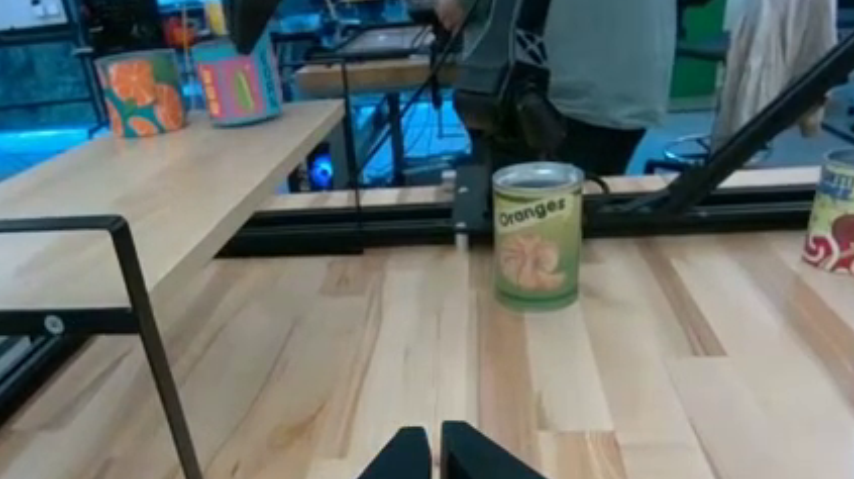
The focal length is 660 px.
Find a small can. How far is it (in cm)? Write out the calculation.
Position in the image: (536, 186)
Edge pixels: (538, 162), (538, 308)
Span in pixels = 308 - 162 = 146 px
Actual span ≈ 11.0 cm
Depth = focal length * actual span / span in pixels = 660 * 11.0 / 146 = 49.7 cm
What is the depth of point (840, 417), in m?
0.371
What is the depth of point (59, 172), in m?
0.439
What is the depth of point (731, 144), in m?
0.585
